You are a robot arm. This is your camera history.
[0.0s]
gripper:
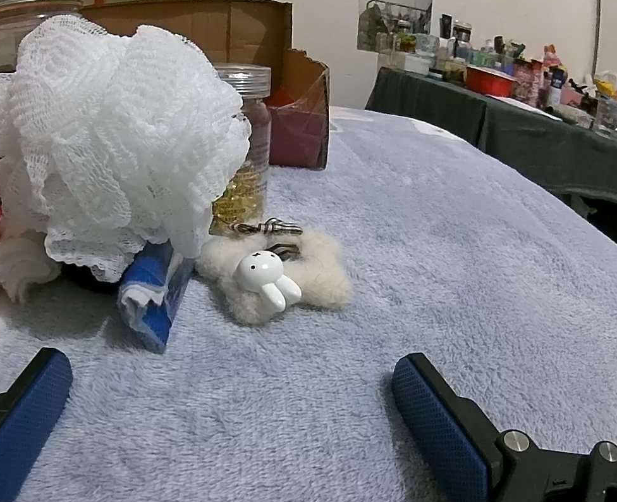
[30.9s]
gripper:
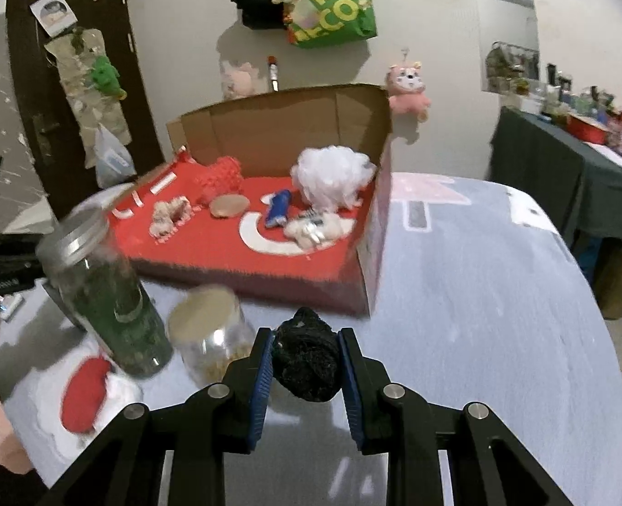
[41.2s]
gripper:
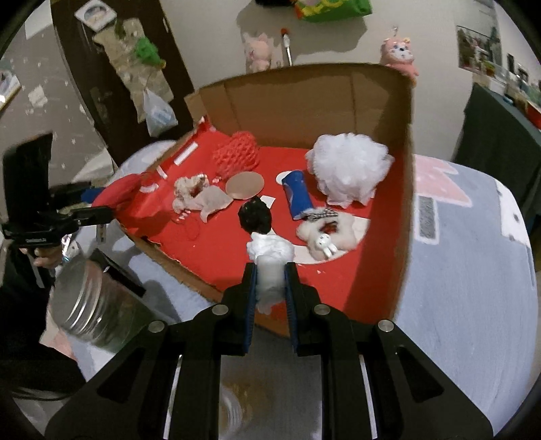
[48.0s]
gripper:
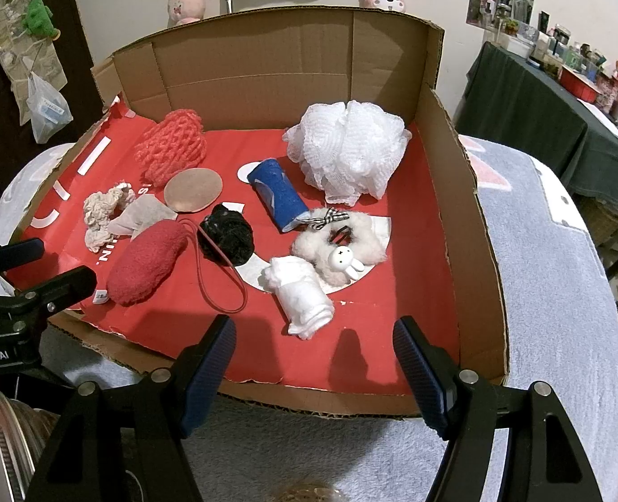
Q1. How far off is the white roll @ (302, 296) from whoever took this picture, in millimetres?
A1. 151 mm

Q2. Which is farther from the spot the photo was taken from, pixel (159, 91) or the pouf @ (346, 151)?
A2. pixel (159, 91)

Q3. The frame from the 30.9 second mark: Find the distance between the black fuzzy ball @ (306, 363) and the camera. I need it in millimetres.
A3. 104 mm

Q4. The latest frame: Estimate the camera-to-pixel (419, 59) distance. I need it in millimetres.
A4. 193 mm

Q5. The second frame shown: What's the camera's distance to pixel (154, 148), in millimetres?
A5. 1461 mm

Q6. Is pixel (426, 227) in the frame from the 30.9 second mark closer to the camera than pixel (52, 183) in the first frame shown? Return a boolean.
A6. false

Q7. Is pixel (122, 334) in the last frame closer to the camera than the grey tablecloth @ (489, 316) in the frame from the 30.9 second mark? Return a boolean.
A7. true

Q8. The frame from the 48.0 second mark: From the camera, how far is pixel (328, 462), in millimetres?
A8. 119 mm

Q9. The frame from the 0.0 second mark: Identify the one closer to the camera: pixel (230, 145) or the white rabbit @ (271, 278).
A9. pixel (230, 145)

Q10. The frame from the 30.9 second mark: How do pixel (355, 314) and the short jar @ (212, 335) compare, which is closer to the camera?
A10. the short jar @ (212, 335)

